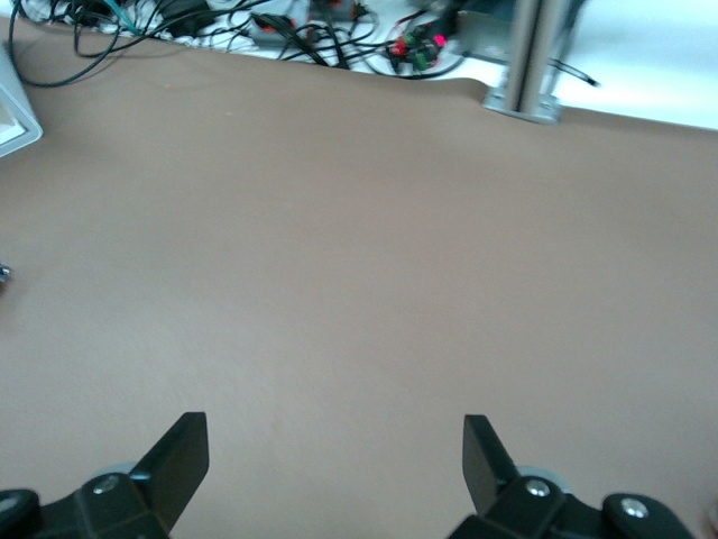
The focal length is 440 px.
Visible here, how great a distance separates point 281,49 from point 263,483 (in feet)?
1.97

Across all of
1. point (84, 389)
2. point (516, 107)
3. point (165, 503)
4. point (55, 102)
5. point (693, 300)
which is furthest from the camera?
point (55, 102)

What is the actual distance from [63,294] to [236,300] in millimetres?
195

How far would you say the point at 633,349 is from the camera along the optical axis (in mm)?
348

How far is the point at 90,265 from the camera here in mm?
471

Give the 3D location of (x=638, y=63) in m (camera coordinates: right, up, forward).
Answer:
(0.352, 0.269, 0.549)

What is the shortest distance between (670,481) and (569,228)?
0.732 ft

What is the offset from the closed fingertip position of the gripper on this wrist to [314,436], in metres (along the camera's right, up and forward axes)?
(-0.028, -0.066, 0.179)

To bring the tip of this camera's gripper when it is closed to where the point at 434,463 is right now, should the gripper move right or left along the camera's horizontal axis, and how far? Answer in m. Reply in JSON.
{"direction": "right", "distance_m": 0.064}

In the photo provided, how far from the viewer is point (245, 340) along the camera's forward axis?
398 mm

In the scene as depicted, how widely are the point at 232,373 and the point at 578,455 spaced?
28.2 centimetres

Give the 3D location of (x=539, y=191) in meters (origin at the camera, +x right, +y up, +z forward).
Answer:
(0.182, 0.085, 0.447)

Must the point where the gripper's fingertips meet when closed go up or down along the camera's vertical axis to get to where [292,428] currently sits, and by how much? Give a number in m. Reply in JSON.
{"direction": "down", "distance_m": 0.062}

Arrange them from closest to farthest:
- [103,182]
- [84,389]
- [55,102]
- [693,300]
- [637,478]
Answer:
[637,478]
[693,300]
[84,389]
[103,182]
[55,102]

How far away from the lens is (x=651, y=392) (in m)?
0.33

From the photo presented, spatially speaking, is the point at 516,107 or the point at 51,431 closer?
the point at 51,431

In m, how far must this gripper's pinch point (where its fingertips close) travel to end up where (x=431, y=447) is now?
0.19

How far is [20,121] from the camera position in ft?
1.92

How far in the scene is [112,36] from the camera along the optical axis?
748 millimetres

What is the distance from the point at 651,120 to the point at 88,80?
2.608 ft

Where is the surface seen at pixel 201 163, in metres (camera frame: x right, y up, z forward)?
(-0.200, 0.138, 0.539)

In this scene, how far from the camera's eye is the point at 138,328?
419 mm

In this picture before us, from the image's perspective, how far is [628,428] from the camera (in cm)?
31.8

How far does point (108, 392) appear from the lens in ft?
1.27

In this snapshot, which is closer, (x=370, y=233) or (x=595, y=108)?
(x=370, y=233)

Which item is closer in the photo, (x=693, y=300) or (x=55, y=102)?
(x=693, y=300)

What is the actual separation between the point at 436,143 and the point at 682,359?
32.0 centimetres
